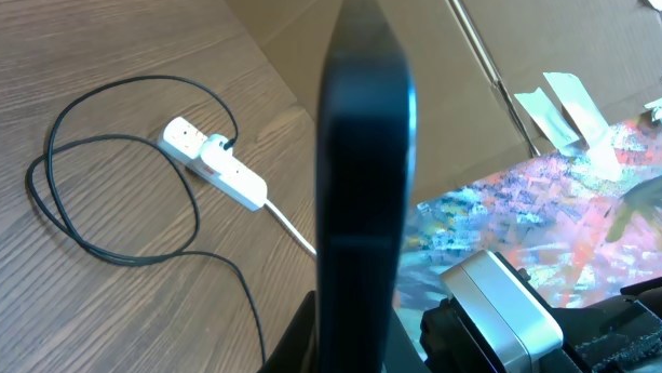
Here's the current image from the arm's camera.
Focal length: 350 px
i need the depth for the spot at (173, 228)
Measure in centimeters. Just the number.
50.4

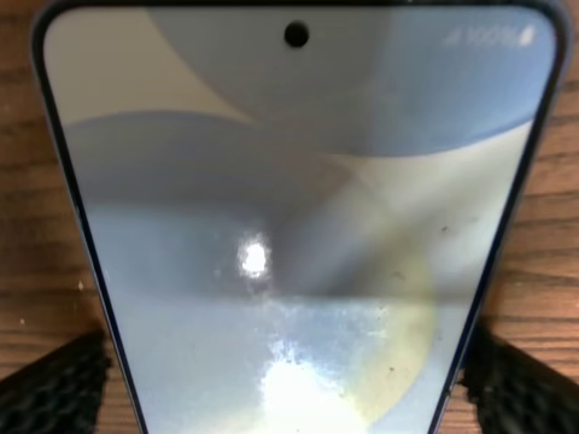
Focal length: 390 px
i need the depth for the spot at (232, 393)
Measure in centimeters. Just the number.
9.5

